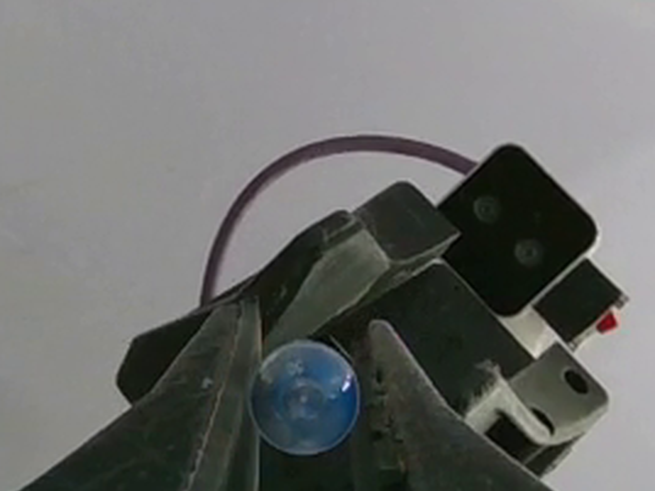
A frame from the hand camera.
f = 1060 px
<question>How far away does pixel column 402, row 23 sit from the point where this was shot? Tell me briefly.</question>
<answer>The range from the camera to pixel column 402, row 23 is 80.0 cm.</answer>
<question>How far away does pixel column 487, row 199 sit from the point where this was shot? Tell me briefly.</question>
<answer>The range from the camera to pixel column 487, row 199 is 32.8 cm.</answer>
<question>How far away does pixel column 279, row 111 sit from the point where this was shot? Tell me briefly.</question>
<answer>The range from the camera to pixel column 279, row 111 is 79.8 cm.</answer>
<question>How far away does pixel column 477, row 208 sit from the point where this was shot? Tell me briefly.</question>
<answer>The range from the camera to pixel column 477, row 208 is 32.8 cm.</answer>
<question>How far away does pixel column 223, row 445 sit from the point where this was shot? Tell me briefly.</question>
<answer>The range from the camera to pixel column 223, row 445 is 9.3 cm.</answer>
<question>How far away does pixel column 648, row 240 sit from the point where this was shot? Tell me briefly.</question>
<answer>The range from the camera to pixel column 648, row 240 is 82.5 cm.</answer>
